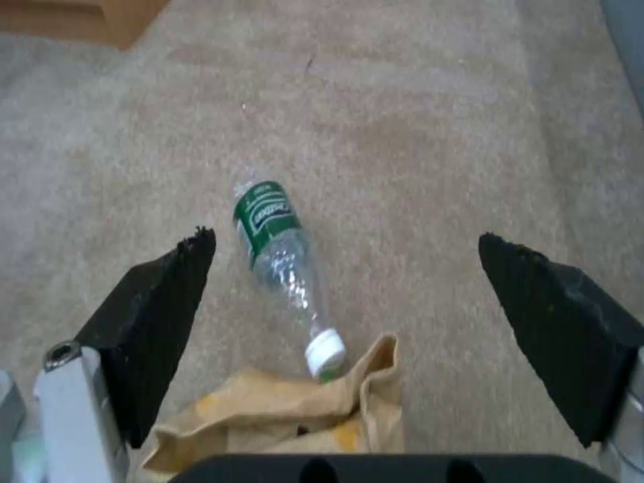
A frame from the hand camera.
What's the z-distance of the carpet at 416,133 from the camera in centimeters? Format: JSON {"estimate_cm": 42.8}
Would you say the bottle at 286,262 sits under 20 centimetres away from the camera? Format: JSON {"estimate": false}
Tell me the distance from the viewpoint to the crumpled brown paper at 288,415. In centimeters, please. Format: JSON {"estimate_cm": 22.5}
